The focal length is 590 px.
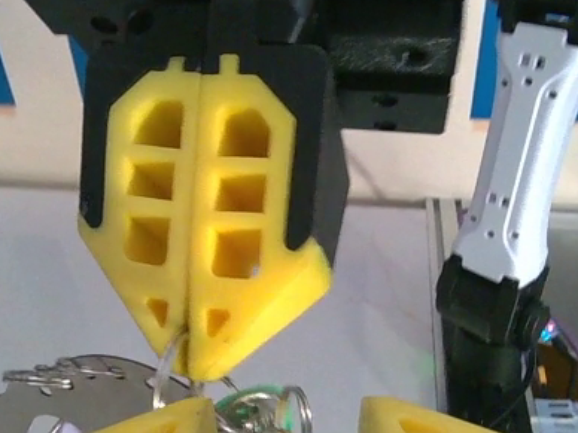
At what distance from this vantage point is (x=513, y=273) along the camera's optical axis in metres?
0.458

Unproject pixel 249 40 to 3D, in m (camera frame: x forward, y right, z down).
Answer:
(0.114, -0.008, -0.035)

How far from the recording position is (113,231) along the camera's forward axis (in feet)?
0.398

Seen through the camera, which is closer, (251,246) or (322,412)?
(251,246)

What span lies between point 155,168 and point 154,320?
0.031 metres

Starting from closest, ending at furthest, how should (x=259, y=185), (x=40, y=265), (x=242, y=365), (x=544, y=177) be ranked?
(x=259, y=185), (x=544, y=177), (x=242, y=365), (x=40, y=265)

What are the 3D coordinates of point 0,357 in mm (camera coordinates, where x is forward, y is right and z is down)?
(620, -309, 151)

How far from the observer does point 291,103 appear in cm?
11.2

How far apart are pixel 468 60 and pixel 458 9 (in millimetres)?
629

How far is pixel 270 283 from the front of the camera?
0.114 metres

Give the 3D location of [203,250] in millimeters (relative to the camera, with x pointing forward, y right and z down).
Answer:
(117, -17, 7)

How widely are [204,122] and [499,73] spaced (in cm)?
35.3

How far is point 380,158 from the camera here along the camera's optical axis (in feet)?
2.672

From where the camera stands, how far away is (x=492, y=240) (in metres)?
0.461

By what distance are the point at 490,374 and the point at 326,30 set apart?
18.02 inches

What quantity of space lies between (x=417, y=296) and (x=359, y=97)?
0.545 metres

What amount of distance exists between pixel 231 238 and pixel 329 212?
0.069 ft

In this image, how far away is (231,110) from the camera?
0.116 metres

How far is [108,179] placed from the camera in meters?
0.121

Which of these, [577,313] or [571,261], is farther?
[571,261]

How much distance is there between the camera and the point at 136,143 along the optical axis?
0.393ft

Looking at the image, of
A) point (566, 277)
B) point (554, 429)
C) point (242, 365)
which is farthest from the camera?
point (566, 277)
